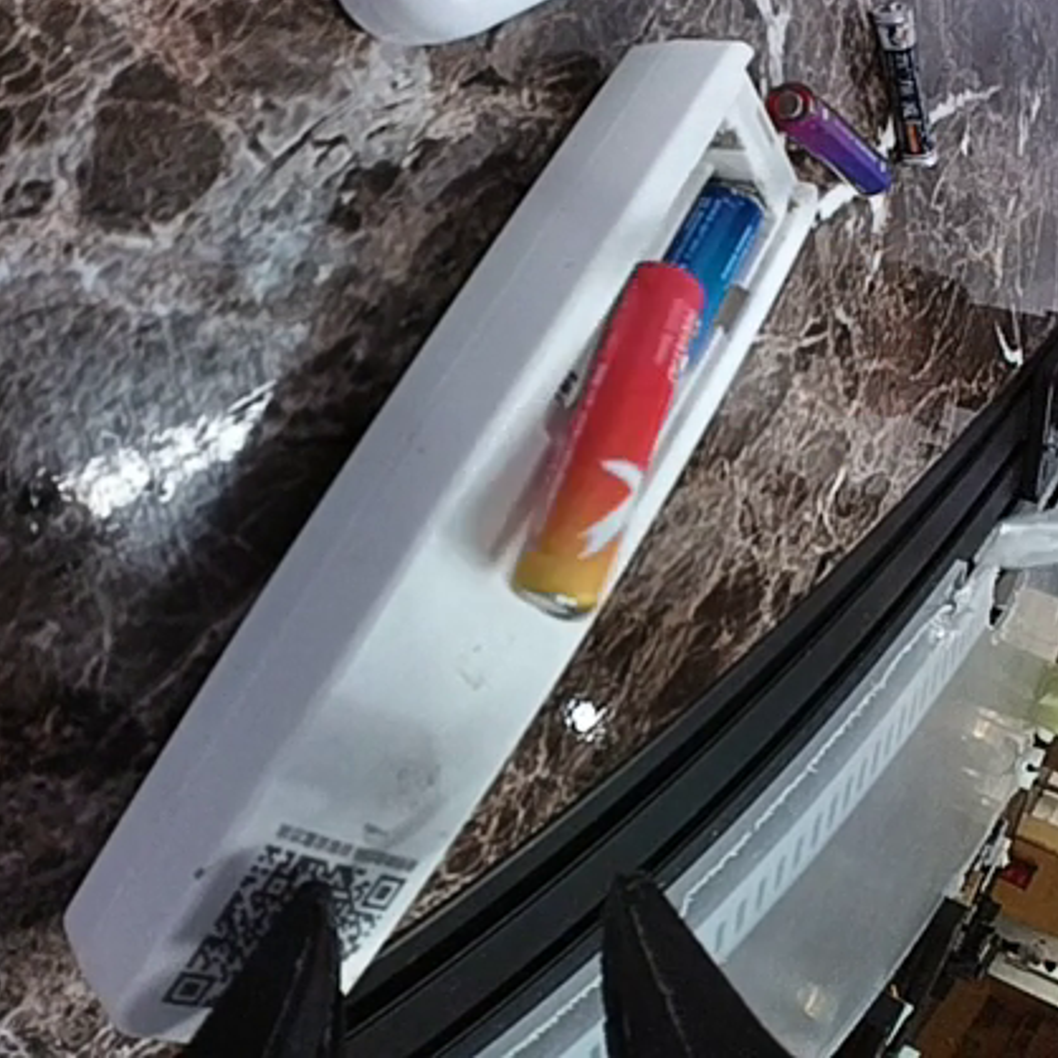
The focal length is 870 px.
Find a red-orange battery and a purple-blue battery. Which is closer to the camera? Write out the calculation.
Red-orange battery: pixel (608, 449), depth: about 9.4 cm
Purple-blue battery: pixel (806, 120), depth: about 14.4 cm
Comparison: 9.4 < 14.4
Closer to the camera: red-orange battery
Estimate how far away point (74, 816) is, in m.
0.092
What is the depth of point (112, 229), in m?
0.081
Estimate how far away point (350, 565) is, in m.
0.092
